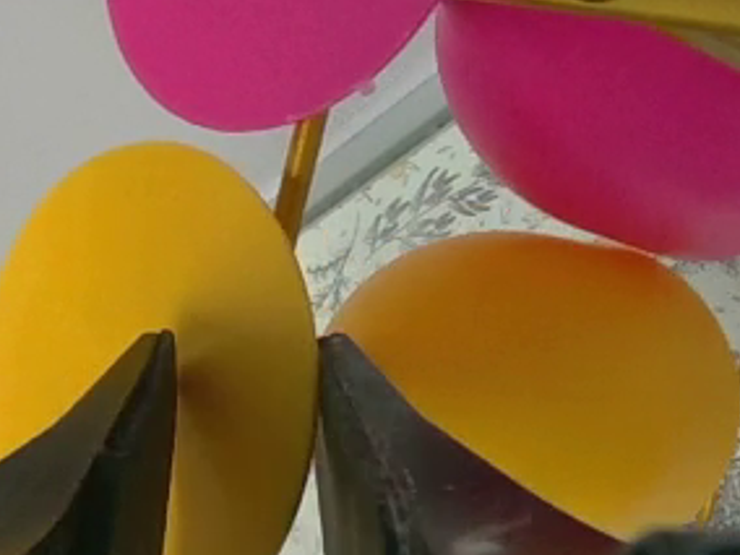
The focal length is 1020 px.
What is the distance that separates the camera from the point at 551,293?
225 mm

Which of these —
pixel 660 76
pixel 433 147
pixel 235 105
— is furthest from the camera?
pixel 433 147

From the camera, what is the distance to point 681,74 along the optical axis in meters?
0.193

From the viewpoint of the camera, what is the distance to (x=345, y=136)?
1.950 ft

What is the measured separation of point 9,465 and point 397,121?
49.4 cm

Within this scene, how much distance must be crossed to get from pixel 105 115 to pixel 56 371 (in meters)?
0.355

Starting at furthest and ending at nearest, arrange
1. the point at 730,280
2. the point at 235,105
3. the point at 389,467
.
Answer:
1. the point at 730,280
2. the point at 235,105
3. the point at 389,467

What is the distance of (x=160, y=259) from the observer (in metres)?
0.147

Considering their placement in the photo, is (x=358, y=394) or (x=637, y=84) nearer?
(x=358, y=394)

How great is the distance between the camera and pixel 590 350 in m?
0.221

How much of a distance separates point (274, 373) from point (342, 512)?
2.8cm

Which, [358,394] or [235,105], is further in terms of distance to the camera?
[235,105]

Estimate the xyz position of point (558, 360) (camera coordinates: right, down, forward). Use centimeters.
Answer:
(3.8, 1.7, 21.5)

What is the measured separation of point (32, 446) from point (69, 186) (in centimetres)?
7.2

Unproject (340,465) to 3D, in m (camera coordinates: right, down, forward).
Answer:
(-0.004, 0.021, 0.114)

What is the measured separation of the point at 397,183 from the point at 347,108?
0.053m

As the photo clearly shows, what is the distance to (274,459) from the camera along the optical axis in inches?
5.25

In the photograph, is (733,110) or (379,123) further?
(379,123)

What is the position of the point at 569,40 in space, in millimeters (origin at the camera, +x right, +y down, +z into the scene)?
(35, -43, 186)

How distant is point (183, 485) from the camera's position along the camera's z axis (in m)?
0.140

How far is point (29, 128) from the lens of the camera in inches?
18.78

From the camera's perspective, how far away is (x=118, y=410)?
0.351 ft

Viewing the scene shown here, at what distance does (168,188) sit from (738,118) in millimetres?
117
